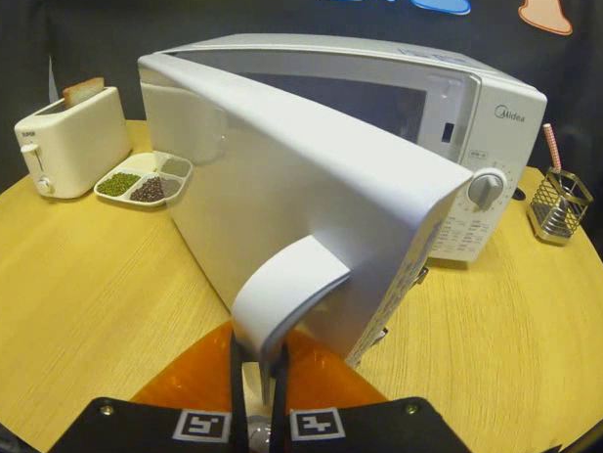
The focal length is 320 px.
### hey which is further back, the point at (297, 310) or the bread slice near (83, 93)
the bread slice near (83, 93)

### I'd like the distance from the camera to the point at (152, 184).
about 49.5 centimeters

### depth from camera for the point at (327, 216)
about 10.6 centimeters

